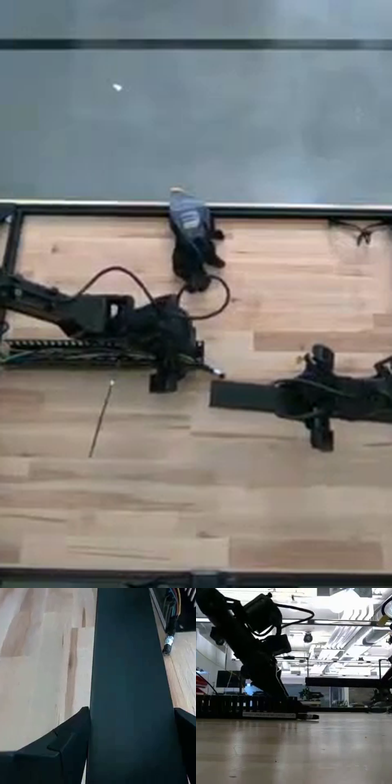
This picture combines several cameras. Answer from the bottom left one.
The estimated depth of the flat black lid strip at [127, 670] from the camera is 10.6 cm.
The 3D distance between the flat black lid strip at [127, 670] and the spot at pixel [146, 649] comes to 2.2 cm.
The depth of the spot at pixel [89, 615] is 26.0 cm.
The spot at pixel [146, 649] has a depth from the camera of 11.4 cm.
